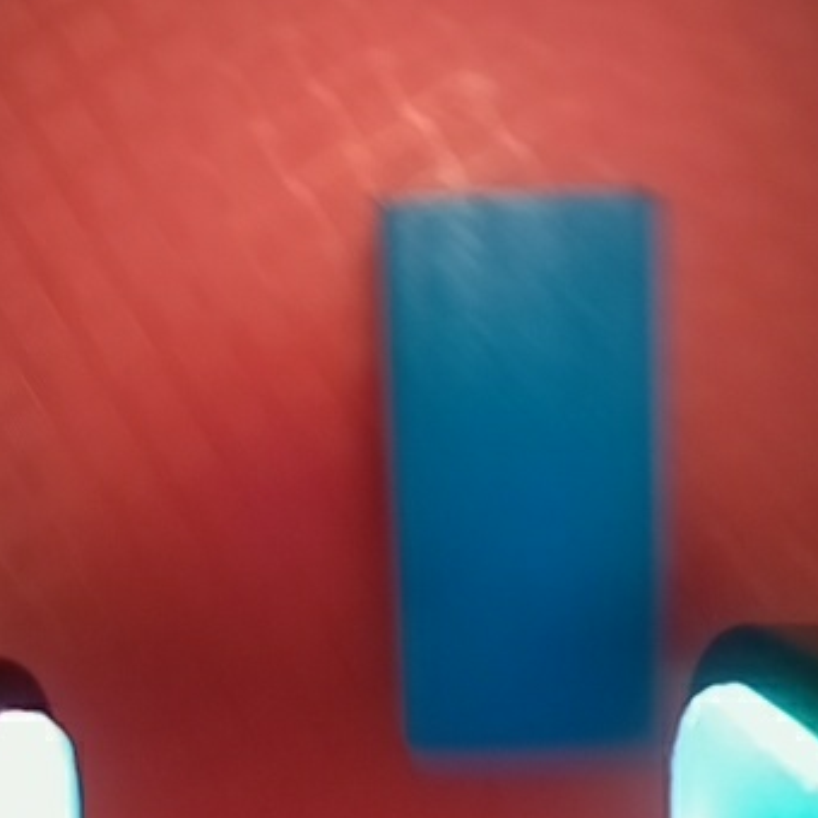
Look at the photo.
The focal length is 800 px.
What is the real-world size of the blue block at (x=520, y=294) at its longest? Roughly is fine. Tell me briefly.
Approximately 0.07m.
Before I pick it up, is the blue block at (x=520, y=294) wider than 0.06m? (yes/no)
No.
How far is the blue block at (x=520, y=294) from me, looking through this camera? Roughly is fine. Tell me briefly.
0.09m, roughly.
